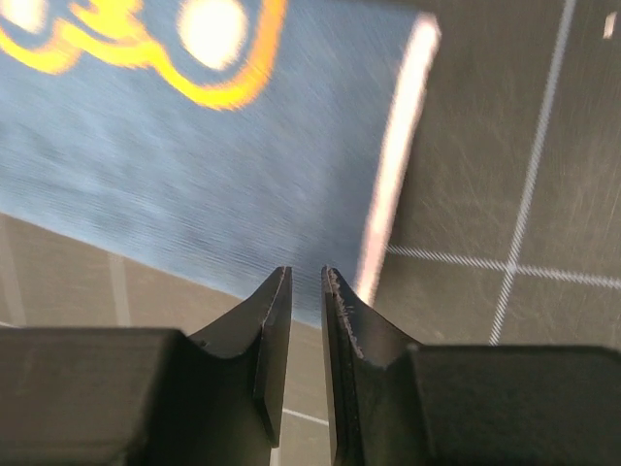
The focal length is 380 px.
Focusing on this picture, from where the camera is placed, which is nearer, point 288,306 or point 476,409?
point 476,409

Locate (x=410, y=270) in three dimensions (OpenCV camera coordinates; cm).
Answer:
(4.5, 1.7, 17.1)

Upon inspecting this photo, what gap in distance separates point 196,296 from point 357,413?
0.578ft

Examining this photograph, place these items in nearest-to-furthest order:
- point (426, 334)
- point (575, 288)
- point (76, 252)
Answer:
point (575, 288) → point (426, 334) → point (76, 252)

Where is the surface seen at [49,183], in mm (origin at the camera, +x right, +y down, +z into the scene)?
(-138, -25, 197)

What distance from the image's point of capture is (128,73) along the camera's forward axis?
0.17m

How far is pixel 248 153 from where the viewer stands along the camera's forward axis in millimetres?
165

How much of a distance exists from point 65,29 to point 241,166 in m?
0.10

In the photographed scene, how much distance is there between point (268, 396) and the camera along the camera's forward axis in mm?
81

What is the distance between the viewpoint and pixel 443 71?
145 mm

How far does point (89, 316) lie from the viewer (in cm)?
25.4

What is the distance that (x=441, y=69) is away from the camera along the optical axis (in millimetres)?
145

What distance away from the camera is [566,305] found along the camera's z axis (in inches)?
6.03

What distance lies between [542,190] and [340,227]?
0.08m

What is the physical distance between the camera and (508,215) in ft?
0.49

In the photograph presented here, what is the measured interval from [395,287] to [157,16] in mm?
155

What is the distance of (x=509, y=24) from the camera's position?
5.26 inches

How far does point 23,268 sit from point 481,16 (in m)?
0.31

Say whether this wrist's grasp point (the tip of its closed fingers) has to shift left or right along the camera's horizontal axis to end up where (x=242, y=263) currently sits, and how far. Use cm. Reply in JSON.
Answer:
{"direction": "left", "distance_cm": 3.0}

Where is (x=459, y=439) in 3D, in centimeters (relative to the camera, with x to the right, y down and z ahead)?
(1.1, 1.6, 2.9)

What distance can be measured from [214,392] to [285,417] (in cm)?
19.2

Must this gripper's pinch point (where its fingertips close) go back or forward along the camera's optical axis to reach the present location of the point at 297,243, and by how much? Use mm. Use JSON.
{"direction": "forward", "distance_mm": 20}

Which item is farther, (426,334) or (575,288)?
(426,334)

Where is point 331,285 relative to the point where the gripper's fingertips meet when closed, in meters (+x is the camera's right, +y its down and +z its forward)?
(0.009, -0.001, -0.027)

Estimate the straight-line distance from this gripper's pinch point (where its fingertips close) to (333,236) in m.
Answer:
0.03

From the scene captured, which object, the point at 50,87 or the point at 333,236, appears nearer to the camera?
the point at 333,236

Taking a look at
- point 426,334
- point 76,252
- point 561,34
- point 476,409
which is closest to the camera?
point 476,409
